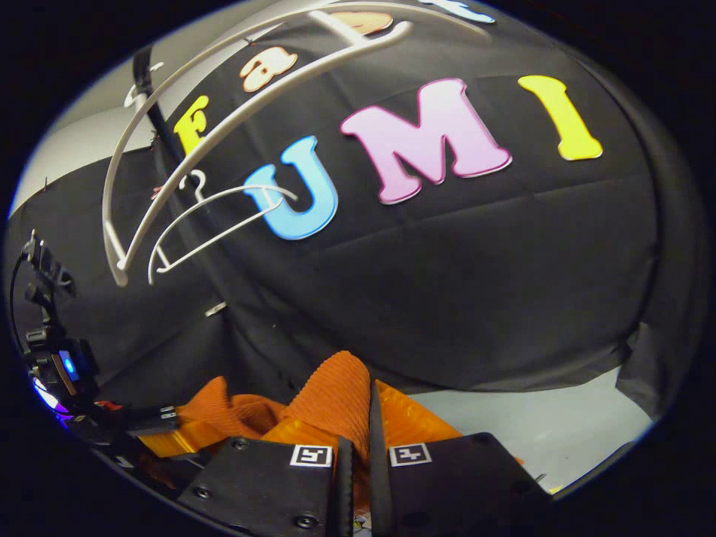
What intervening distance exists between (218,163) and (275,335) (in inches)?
35.08

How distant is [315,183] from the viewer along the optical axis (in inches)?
24.85

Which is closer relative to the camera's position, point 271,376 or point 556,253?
point 556,253

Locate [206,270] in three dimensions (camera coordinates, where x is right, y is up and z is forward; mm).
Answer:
(-665, -5, 893)

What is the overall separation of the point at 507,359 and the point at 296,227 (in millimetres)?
933

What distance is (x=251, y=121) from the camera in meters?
0.572

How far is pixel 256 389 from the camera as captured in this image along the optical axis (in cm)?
109.8

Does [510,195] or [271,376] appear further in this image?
[271,376]

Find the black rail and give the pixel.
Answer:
[157, 119]

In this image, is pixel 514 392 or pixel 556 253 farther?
pixel 514 392

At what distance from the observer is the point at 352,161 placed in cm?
56.9

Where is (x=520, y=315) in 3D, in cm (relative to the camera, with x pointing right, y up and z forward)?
(51.3, -16.2, 60.8)

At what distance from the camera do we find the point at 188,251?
854 mm

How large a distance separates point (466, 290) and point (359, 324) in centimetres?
39.7

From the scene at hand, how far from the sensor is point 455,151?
1.495ft

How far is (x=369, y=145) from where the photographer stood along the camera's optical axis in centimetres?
52.9

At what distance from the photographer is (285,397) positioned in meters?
1.212

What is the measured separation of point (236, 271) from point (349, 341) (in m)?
0.576
